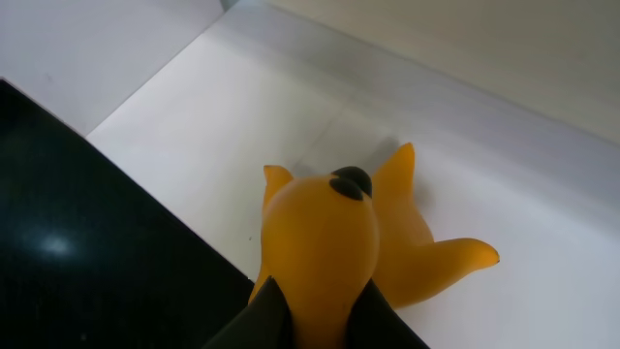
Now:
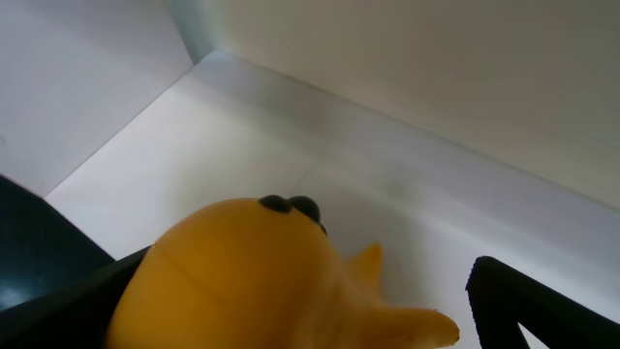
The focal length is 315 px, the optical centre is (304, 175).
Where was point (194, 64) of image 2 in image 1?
[225, 10]
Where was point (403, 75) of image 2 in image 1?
[444, 17]
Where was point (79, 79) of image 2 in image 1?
[116, 21]
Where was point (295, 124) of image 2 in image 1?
[327, 72]
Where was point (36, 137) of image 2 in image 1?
[78, 76]
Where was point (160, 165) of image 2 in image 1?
[192, 109]
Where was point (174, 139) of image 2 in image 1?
[206, 85]
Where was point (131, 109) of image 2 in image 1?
[164, 54]
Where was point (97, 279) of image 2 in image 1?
on the gripper
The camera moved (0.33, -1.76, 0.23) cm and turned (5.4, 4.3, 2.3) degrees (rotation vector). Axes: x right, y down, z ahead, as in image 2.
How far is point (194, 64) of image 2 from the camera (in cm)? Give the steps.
In image 1: (225, 10)
Lens distortion: small
Corrected for the turn = (225, 10) rotated by (-5.4, -4.3, -2.3) degrees = (197, 47)
Disparity in y = 47 − 64 = -17 px
Pixels from centre = 47 − 175 = -128 px
Depth = (focal length × move down − pixels from centre × move ahead) / disparity = (315 × (-1.76) − (-128) × 0.23) / (-17) = (-554.4 − (-29.44)) / (-17) = -524.96 / (-17) = 30.9 cm
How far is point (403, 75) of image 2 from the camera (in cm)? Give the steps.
In image 1: (444, 17)
Lens distortion: small
Corrected for the turn = (444, 17) rotated by (-5.4, -4.3, -2.3) degrees = (406, 52)
Disparity in y = 52 − 75 = -23 px
Pixels from centre = 52 − 175 = -123 px
Depth = (focal length × move down − pixels from centre × move ahead) / disparity = (315 × (-1.76) − (-123) × 0.23) / (-23) = (-554.4 − (-28.29)) / (-23) = -526.11 / (-23) = 22.9 cm
